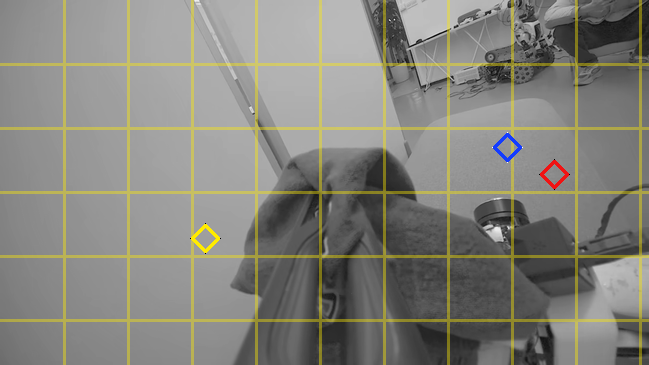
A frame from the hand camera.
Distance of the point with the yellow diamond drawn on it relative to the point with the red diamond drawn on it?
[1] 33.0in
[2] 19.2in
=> 1
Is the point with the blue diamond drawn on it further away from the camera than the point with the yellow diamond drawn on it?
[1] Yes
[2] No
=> 1
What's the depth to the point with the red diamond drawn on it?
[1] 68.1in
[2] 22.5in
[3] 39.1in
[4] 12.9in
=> 2
